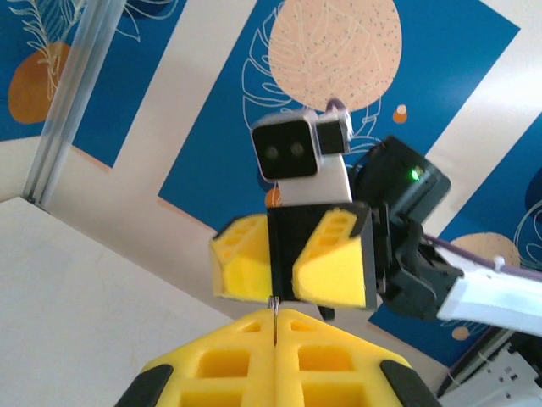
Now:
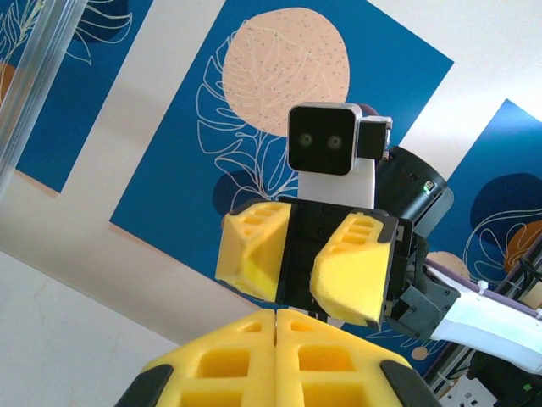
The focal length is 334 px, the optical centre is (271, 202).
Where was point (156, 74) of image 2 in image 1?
[202, 49]
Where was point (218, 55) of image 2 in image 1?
[264, 28]
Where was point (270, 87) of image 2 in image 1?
[317, 61]
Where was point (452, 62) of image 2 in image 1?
[518, 29]
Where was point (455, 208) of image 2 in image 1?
[508, 187]
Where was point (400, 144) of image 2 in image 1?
[452, 120]
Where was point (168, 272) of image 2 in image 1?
hidden
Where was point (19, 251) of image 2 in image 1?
[76, 222]
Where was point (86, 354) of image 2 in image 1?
[142, 318]
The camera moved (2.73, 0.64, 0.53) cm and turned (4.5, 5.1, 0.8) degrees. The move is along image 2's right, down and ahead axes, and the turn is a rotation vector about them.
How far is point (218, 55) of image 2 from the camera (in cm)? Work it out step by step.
Match in image 1: (264, 28)
Lens distortion: small
With the camera's turn undone = (264, 28) rotated by (-4.5, -5.1, -0.8) degrees = (233, 60)
Disparity in x = 233 - 218 = 15 px
Pixels from centre = 233 - 271 = -38 px
Depth = (focal length × move right - pixels from centre × move ahead) / disparity = (334 × 2.73 - (-38) × 0.53) / 15 = (911.82 - (-20.14)) / 15 = 931.96 / 15 = 62.1 cm
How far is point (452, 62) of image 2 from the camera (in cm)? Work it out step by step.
Match in image 1: (518, 29)
Lens distortion: small
With the camera's turn undone = (518, 29) rotated by (-4.5, -5.1, -0.8) degrees = (465, 67)
Disparity in x = 465 - 452 = 13 px
Pixels from centre = 465 - 271 = 194 px
Depth = (focal length × move right - pixels from centre × move ahead) / disparity = (334 × 2.73 - 194 × 0.53) / 13 = (911.82 - 102.82) / 13 = 809 / 13 = 62.2 cm
